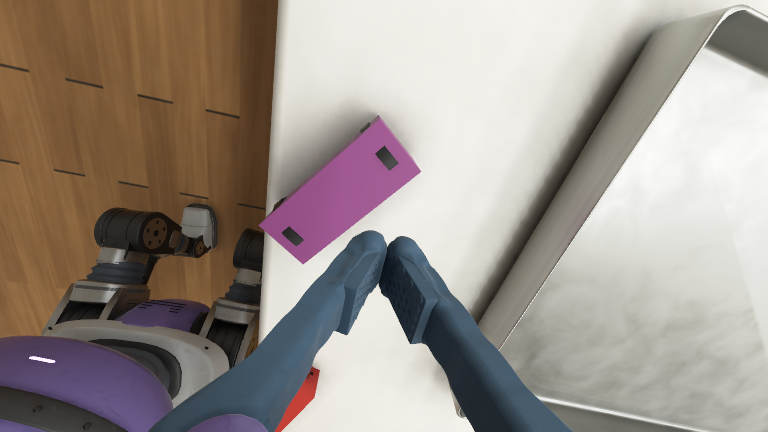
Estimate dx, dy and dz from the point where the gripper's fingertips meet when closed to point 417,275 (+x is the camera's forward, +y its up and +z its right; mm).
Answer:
(-27, -3, 14)

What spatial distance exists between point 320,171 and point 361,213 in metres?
0.05

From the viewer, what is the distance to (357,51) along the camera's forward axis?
0.797 ft

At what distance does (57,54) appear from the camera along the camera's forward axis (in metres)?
0.88

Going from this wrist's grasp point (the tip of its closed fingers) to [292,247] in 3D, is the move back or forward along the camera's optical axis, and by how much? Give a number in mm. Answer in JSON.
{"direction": "forward", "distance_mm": 119}

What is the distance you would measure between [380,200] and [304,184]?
0.220 feet

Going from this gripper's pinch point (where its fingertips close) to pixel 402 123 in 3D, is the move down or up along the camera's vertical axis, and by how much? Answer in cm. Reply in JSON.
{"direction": "up", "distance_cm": 11.1}

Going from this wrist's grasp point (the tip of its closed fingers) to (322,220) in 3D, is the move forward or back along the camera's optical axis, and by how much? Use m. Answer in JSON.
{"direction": "forward", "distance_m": 0.109}

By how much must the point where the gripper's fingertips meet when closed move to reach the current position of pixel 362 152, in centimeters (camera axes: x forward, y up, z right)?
(8.6, 7.2, -1.6)

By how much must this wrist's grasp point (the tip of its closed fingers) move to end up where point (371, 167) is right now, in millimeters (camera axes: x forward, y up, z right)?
(92, 60, -9)

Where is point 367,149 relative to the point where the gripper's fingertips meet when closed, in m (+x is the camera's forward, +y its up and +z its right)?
(0.086, 0.074, -0.012)

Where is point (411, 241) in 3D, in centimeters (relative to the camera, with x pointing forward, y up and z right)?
(12.2, -1.1, 1.2)

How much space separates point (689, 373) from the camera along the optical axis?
0.42 m

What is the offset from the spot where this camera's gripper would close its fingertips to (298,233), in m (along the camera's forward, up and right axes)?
(0.113, 0.005, -0.076)

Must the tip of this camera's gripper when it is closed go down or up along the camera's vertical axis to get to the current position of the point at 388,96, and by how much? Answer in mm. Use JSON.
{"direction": "up", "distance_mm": 133}

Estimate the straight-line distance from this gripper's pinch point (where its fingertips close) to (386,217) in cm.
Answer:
17.4

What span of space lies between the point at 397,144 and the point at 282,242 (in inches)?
5.33

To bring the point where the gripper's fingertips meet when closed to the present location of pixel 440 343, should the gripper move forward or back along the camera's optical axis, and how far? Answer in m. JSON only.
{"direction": "back", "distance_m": 0.042}

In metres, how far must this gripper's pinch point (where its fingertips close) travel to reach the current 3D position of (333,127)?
0.18

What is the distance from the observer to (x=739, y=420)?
0.48 metres
